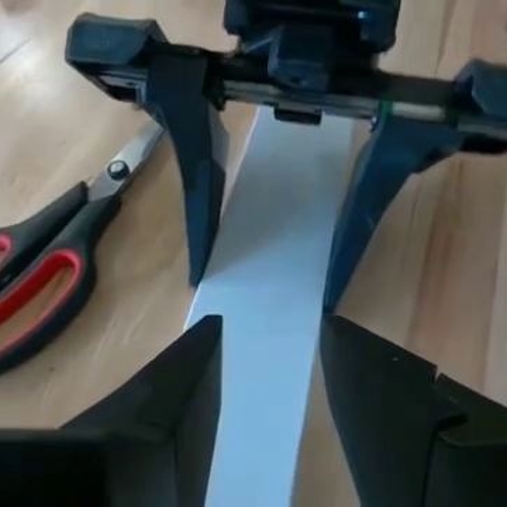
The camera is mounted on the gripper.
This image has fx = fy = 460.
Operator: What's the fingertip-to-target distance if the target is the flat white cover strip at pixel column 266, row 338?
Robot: approx. 7.0 centimeters
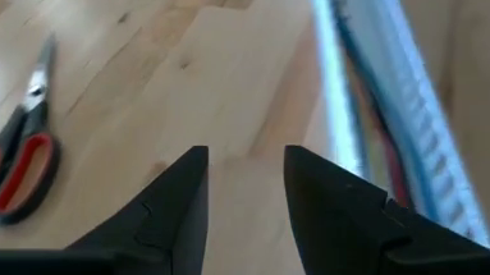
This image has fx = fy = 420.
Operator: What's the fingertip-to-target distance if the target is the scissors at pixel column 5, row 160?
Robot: approx. 23.6 centimeters
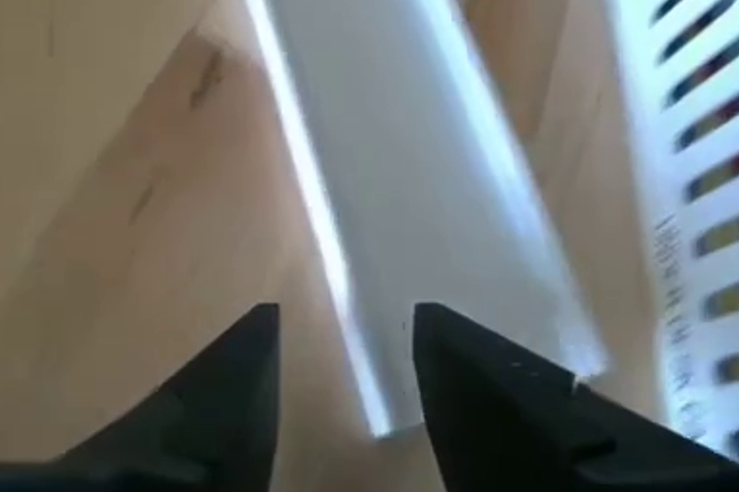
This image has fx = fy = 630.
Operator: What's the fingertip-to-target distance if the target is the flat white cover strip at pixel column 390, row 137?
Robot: approx. 5.7 centimeters
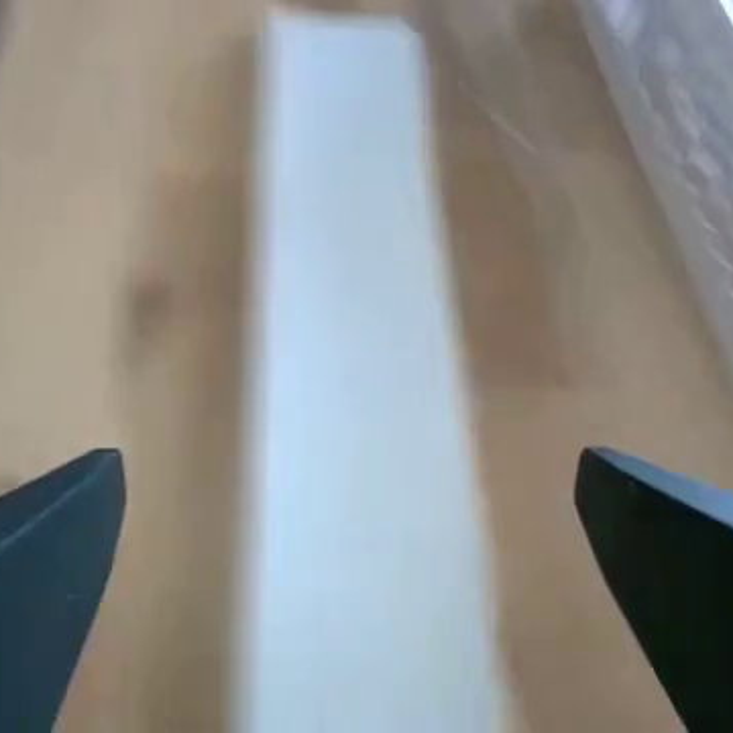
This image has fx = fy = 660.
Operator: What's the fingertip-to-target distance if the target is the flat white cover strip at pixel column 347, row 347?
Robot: approx. 7.0 centimeters
